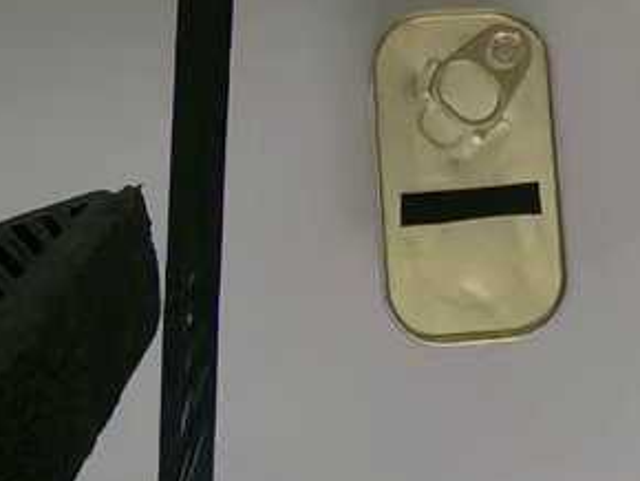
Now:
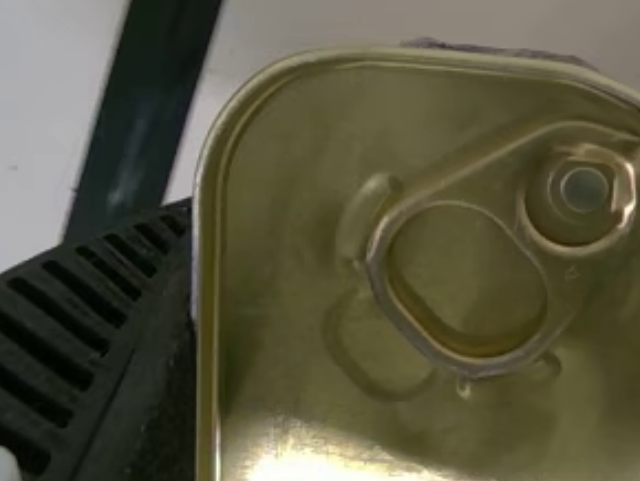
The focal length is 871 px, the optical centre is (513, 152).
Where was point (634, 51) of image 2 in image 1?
out of view
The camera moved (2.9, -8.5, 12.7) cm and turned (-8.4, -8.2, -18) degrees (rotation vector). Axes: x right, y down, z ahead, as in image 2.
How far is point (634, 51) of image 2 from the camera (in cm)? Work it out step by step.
In image 1: out of view, so can't triangulate
Depth ~ 17.3 cm
